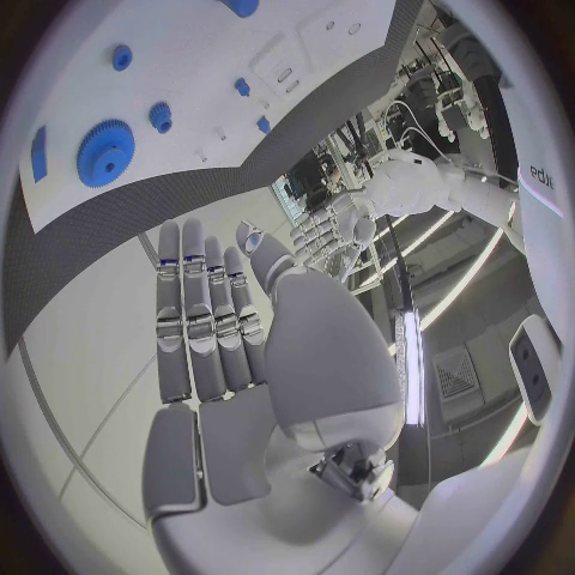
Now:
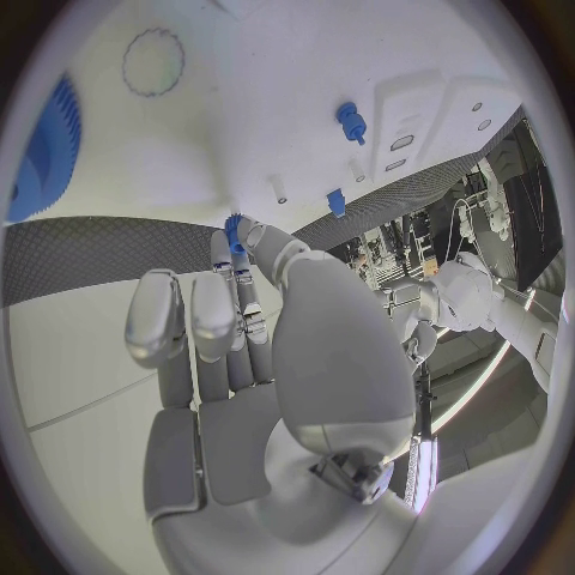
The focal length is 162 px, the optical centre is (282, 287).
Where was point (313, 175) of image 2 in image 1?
[238, 117]
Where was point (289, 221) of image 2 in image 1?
[238, 149]
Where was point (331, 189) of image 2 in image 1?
[257, 118]
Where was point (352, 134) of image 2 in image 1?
[244, 93]
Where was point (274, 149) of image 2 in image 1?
[211, 116]
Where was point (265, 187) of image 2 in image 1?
[213, 135]
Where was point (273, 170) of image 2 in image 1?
[214, 125]
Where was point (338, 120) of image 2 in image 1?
[236, 89]
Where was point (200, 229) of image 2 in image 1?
[184, 173]
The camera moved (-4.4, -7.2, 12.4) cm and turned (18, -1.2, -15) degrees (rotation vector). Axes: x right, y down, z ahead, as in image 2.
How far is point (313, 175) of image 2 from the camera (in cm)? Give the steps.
Same point in image 1: (238, 117)
Lens distortion: too large to triangulate
Depth by eye ≈ 13.8 cm
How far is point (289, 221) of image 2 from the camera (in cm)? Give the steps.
Same point in image 1: (238, 149)
Lens distortion: too large to triangulate
Depth by eye ≈ 22.9 cm
